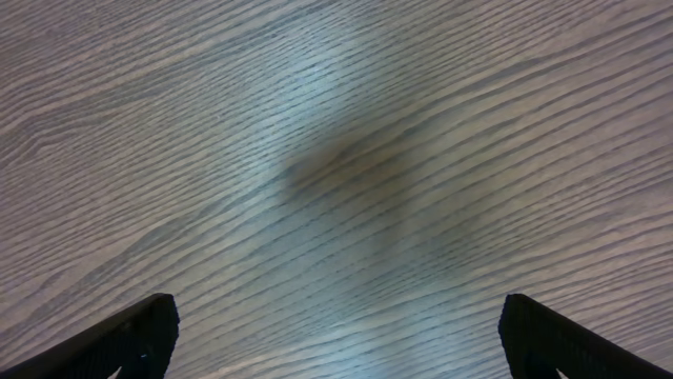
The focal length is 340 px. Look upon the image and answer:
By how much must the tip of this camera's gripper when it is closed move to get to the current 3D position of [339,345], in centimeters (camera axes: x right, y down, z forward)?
(0.5, 8.3, 15.9)

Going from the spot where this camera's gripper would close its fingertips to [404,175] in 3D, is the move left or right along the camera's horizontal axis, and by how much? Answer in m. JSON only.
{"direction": "right", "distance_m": 0.047}

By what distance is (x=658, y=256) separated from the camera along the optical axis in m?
0.23

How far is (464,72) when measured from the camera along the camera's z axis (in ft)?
0.70

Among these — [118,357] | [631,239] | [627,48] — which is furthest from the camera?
[631,239]

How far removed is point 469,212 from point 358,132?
9.3 centimetres

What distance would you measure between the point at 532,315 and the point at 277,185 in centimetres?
17.5

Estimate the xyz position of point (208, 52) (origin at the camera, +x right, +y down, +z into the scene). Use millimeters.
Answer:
(-78, -85, 213)

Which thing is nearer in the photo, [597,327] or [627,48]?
[627,48]

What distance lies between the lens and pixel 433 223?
0.23m

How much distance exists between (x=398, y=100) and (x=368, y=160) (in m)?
0.04

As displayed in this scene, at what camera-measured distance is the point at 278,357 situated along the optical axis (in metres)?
0.26

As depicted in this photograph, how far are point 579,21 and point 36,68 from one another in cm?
34.2

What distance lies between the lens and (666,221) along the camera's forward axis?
22.9 cm

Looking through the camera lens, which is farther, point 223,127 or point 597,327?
point 597,327

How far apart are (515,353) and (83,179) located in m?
0.27

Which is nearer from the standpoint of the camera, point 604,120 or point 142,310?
point 142,310

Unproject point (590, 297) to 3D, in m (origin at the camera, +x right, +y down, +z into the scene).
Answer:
(0.184, 0.078, 0.242)

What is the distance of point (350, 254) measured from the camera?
9.39 inches

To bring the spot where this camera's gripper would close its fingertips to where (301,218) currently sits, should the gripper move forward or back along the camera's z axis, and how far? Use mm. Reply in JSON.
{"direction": "forward", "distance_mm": 139}

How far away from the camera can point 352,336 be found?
25.2 centimetres

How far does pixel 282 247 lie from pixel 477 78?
170 mm

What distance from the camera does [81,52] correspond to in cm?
21.5

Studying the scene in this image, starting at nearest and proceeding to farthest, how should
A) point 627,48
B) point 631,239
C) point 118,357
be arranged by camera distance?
point 118,357 → point 627,48 → point 631,239

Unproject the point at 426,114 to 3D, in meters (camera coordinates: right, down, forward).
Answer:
(0.059, -0.047, 0.218)

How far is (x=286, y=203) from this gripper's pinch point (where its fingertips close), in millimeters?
143

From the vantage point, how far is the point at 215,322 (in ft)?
0.83
